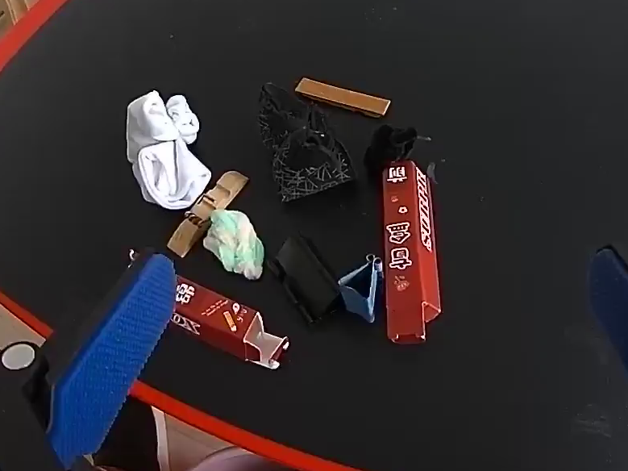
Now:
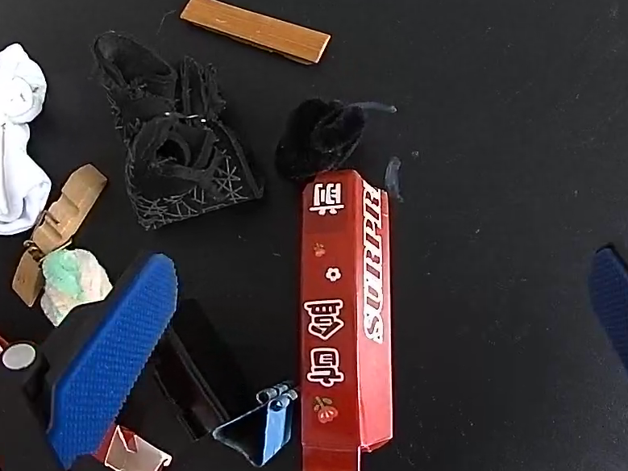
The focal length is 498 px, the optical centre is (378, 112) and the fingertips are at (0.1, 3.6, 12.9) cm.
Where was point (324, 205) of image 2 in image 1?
[395, 177]
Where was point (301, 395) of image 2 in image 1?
[387, 276]
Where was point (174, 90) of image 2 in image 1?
[307, 117]
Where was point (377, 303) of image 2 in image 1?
[428, 230]
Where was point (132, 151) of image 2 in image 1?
[283, 148]
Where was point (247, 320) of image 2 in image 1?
[346, 249]
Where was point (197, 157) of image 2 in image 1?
[318, 157]
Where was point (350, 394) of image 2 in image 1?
[415, 275]
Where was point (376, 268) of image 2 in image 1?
[426, 211]
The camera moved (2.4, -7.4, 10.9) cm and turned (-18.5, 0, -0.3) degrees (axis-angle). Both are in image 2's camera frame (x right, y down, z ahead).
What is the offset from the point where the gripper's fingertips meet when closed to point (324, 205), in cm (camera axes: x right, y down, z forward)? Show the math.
Match in image 1: (395, 177)
Lens distortion: small
Without the rotation = (395, 177) rotated by (18.5, 0, 0.3) degrees = (395, 15)
Shift in y = 15 - 205 = -190 px
Pixels from centre = 15 - 112 = -97 px
Depth = (focal length * move down - pixels from centre * move ahead) / shift = (498 * (-7.4) - (-97) * 10.9) / (-190) = (-3685.2 - (-1057.3)) / (-190) = -2627.9 / (-190) = 13.8 cm
Right of the camera = (x - centre x) * depth / focal length = (324 - 378) * 13.8 / 498 = -1.5 cm
Down from the camera = (y - centre y) * depth / focal length = (205 - 112) * 13.8 / 498 = 2.6 cm
From the fingertips = (right, down, depth) - fingertips = (-1.5, 2.6, 13.8) - (0.1, 3.6, 12.9) = (-1.6, -1.0, 0.9) cm
Is that point where the fingertips would close? maybe
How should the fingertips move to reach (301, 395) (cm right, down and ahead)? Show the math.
Match in image 1: (387, 276)
Lens distortion: too large to triangulate
Depth: about 11.8 cm
Right of the camera: about -2.1 cm
Down from the camera: about 7.7 cm
From the fingertips = (right, down, depth) - fingertips = (-2.1, 7.7, 11.8) - (0.1, 3.6, 12.9) = (-2.2, 4.1, -1.1) cm
Is that point where the fingertips would close? no
